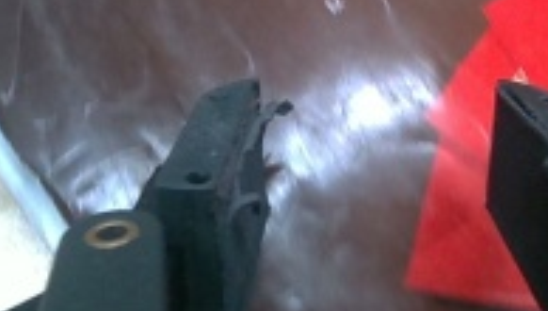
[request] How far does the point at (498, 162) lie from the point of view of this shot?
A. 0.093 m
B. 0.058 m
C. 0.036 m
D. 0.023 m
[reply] A. 0.093 m
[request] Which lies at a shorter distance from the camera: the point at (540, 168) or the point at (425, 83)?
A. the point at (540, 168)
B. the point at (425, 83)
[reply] A. the point at (540, 168)
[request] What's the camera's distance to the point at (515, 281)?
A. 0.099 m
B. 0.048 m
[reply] A. 0.099 m
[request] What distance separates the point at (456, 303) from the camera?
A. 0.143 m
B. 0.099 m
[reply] B. 0.099 m
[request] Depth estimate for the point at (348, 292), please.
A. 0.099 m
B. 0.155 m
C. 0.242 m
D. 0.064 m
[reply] A. 0.099 m
